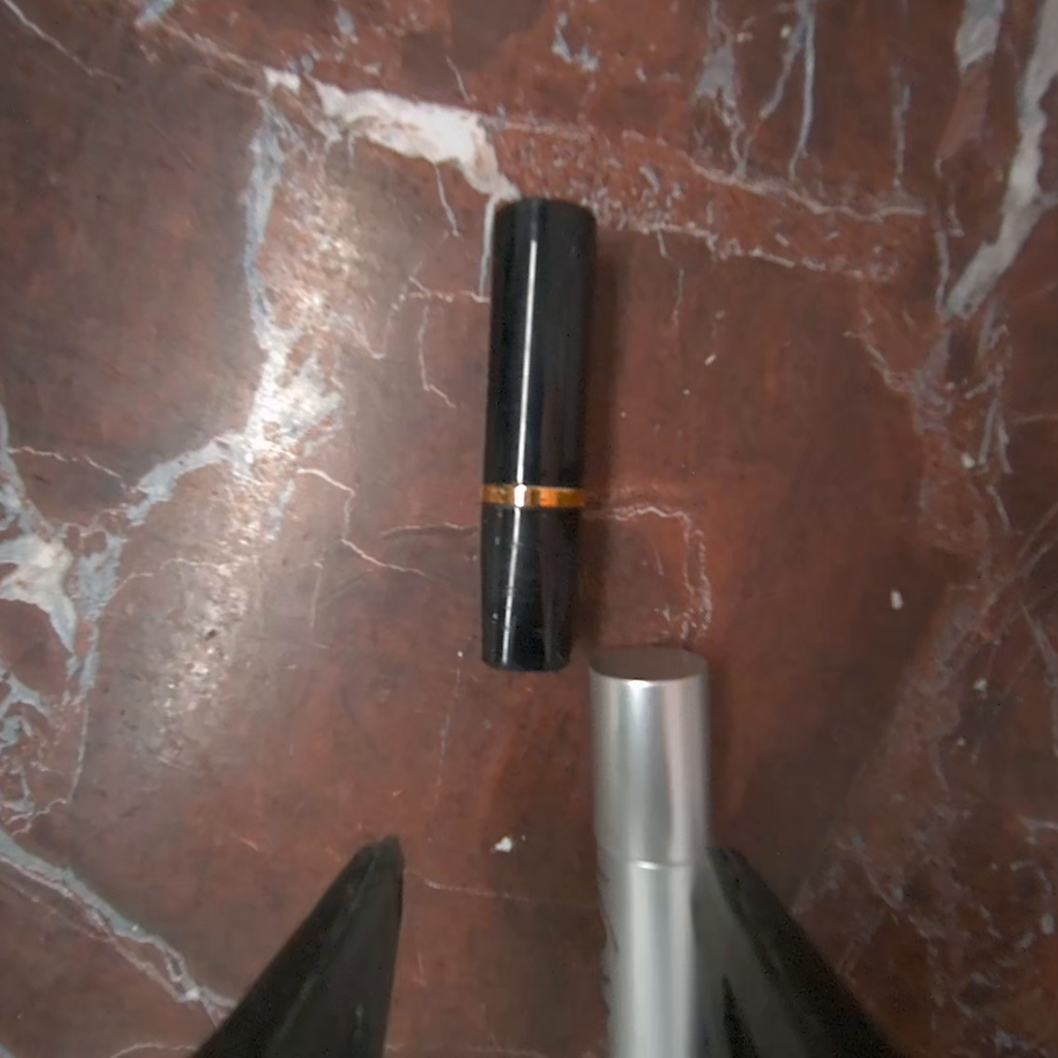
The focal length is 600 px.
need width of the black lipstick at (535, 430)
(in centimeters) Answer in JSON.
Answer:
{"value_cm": 1.8}
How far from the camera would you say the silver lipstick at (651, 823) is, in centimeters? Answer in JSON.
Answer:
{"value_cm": 10.9}
